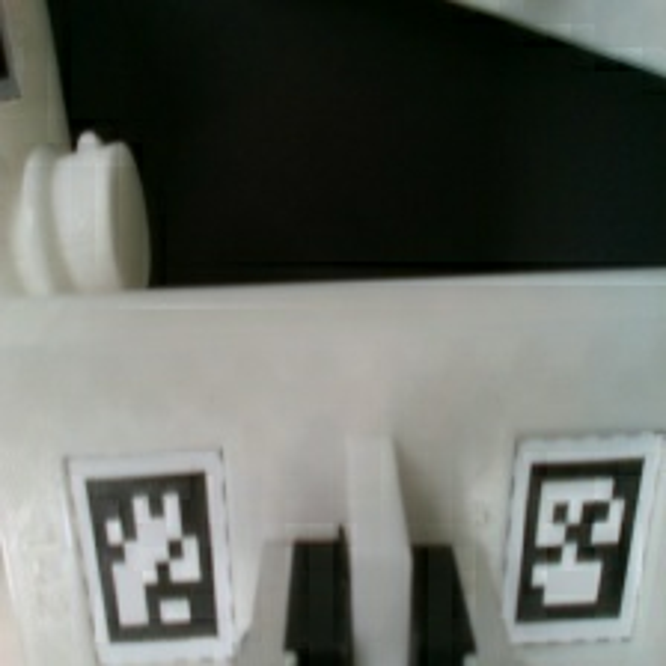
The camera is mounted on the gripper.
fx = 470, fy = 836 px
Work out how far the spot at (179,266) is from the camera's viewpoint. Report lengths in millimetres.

134

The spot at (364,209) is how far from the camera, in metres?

0.132

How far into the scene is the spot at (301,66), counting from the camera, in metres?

0.124

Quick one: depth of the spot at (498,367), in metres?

0.069

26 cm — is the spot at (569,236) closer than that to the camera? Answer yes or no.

Yes.

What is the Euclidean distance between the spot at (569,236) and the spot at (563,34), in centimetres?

3.3

